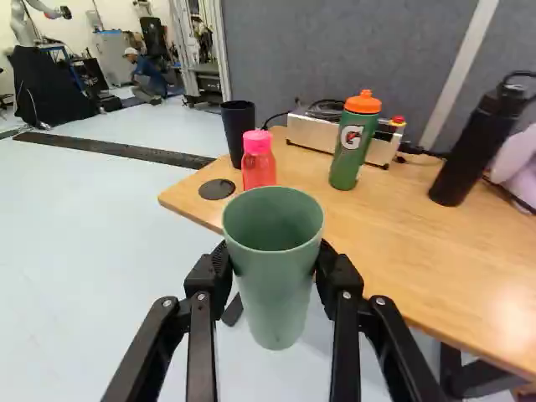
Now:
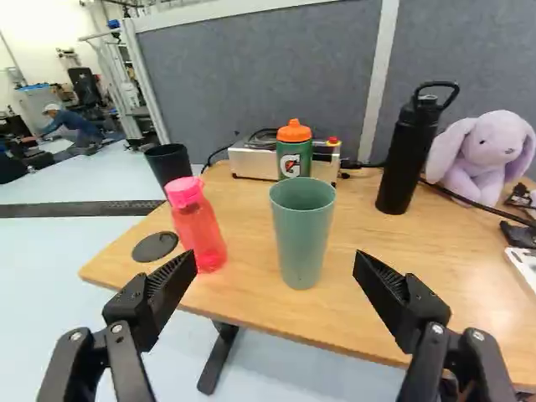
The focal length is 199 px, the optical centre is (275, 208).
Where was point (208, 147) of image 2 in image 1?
[267, 111]
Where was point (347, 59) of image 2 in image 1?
[435, 33]
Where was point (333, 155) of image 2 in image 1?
[395, 135]
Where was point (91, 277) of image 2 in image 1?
[168, 202]
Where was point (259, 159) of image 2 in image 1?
[316, 129]
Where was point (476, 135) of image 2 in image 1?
out of view
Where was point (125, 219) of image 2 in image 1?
[180, 169]
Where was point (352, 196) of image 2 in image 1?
[404, 181]
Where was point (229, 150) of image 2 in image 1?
[289, 115]
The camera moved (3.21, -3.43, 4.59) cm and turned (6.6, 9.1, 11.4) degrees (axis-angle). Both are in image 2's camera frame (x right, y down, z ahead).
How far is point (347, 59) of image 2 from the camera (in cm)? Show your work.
Same point in image 1: (435, 33)
Lens distortion: too large to triangulate
Estimated depth: about 57.7 cm
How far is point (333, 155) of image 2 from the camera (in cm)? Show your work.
Same point in image 1: (395, 135)
Lens distortion: small
Corrected for the turn = (395, 135) rotated by (-6.6, -9.1, -11.4) degrees = (340, 147)
Parallax in y = 147 - 155 = -8 px, too small to triangulate
Estimated depth: about 53.2 cm
